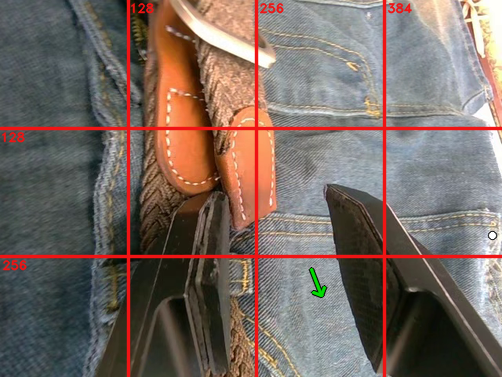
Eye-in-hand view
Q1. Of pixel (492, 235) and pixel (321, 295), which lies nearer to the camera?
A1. pixel (321, 295)

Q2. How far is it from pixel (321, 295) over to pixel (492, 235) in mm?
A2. 128

